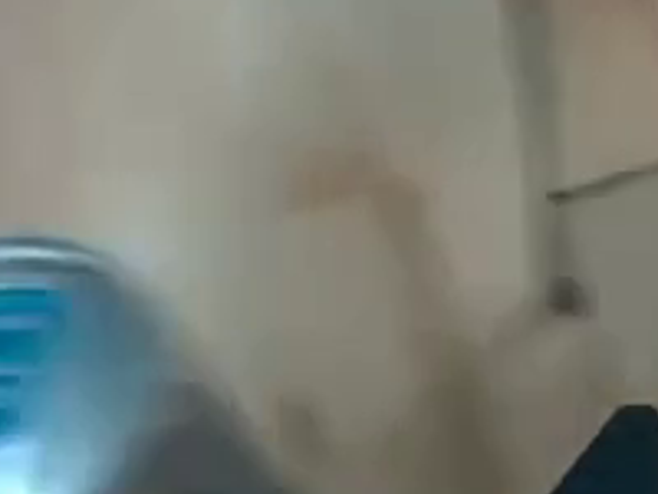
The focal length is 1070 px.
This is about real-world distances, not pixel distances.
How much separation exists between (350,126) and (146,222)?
0.220 feet

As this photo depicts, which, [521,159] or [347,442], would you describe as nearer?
[347,442]

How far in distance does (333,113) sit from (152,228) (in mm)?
65

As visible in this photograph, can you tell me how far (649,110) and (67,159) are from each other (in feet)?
0.59

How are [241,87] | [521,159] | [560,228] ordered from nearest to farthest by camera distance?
[560,228] < [521,159] < [241,87]

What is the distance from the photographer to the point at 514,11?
354mm

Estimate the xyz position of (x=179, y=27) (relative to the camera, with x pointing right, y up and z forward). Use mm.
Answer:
(-47, 72, 380)

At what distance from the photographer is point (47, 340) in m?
0.17

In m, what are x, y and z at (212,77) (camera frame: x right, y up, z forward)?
(-0.035, 0.054, 0.366)

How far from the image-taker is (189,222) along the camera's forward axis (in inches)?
13.28

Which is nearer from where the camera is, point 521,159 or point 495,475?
point 495,475

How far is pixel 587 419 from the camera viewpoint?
277 mm

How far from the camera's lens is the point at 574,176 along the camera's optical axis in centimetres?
31.6

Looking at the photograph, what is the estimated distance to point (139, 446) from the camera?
0.15 m

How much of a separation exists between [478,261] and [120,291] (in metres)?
0.16

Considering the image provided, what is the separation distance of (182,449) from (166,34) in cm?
23.7

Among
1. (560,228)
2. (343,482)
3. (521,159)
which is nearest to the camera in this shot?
(560,228)

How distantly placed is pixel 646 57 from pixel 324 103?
104mm

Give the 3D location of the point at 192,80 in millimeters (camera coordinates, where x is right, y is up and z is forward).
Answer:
(-41, 53, 367)

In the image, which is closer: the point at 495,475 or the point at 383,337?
the point at 495,475

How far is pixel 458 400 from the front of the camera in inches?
11.35

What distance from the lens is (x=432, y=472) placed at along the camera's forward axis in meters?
0.28

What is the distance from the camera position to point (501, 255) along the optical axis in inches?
12.12
